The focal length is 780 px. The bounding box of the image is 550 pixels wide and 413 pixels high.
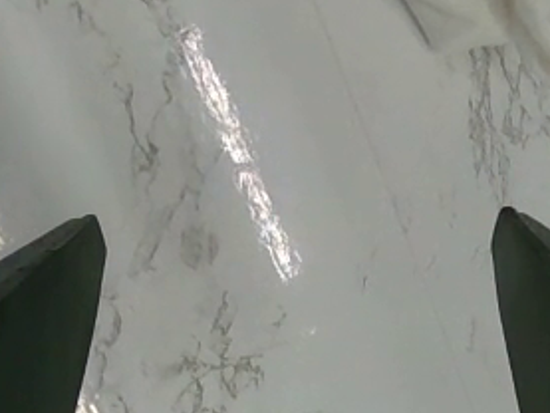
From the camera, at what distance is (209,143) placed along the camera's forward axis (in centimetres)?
23.4

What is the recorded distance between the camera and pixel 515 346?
0.135 metres

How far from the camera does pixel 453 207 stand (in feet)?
0.985

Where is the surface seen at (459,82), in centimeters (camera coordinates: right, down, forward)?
(7.4, -5.0, 30.7)

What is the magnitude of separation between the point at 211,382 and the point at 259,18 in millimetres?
113

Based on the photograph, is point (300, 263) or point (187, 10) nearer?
point (187, 10)

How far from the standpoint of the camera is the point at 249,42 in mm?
244

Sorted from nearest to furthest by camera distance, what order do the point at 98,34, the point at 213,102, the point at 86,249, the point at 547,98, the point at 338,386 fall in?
the point at 86,249 < the point at 98,34 < the point at 213,102 < the point at 338,386 < the point at 547,98

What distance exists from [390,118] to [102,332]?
0.130 meters

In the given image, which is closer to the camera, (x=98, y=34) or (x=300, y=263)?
(x=98, y=34)

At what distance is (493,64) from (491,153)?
3.8 centimetres

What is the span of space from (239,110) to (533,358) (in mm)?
139

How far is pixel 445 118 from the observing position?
0.986 feet

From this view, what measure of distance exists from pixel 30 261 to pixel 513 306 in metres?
0.080

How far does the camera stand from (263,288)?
0.800 feet

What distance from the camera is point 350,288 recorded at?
0.266 m

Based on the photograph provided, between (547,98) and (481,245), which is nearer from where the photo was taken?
(481,245)

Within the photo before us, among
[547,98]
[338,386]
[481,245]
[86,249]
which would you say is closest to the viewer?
[86,249]

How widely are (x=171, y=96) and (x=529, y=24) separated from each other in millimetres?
166

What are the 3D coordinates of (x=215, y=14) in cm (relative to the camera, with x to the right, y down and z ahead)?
(-1.8, -5.9, 23.7)

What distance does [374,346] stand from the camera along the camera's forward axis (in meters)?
0.271

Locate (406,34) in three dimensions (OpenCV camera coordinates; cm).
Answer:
(5.0, -6.5, 28.9)

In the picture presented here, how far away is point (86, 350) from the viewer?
5.57 inches
